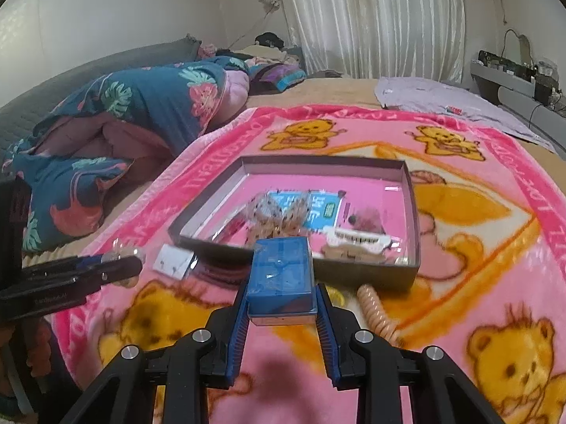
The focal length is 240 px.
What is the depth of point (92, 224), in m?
0.437
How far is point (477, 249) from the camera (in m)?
0.231
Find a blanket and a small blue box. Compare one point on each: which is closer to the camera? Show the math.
Blanket: pixel (126, 123), depth ≈ 48.1 cm
Small blue box: pixel (281, 287), depth ≈ 10.3 cm
Depths: 10.3 < 48.1
Answer: small blue box
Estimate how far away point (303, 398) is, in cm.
15.6
